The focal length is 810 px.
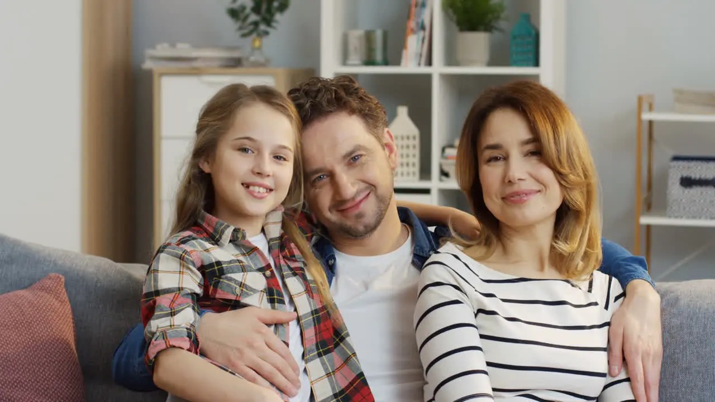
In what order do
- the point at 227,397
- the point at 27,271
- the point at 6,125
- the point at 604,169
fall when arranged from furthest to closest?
the point at 604,169 > the point at 6,125 > the point at 27,271 > the point at 227,397

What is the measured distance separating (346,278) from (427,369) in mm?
326

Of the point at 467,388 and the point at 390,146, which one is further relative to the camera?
the point at 390,146

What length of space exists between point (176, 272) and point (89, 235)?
2.33 metres

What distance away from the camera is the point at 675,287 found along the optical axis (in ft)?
4.86

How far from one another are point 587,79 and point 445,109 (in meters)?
0.68

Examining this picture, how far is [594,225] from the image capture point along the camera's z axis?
1.46 metres

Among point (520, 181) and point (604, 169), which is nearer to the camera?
point (520, 181)

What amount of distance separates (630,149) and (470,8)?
0.97 m

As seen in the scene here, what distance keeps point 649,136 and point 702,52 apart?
1.45ft

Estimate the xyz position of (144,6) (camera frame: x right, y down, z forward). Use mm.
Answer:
(-1021, -935, 3916)

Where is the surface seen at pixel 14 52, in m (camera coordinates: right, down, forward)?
(-1.26, -0.55, 3.00)

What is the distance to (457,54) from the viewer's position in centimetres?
335

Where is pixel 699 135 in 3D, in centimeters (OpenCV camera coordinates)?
(145, -28, 347)

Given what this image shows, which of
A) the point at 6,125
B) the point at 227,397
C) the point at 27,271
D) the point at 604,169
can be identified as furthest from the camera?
the point at 604,169

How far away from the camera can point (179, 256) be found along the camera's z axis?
1.29 m

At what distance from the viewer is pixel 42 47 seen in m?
3.12

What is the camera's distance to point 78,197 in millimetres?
3379

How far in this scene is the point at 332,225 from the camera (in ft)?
5.16

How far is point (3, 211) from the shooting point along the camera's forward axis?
117 inches

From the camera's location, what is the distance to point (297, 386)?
52.5 inches

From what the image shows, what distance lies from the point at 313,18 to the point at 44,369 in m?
2.72

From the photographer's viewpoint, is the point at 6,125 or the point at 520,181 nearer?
the point at 520,181
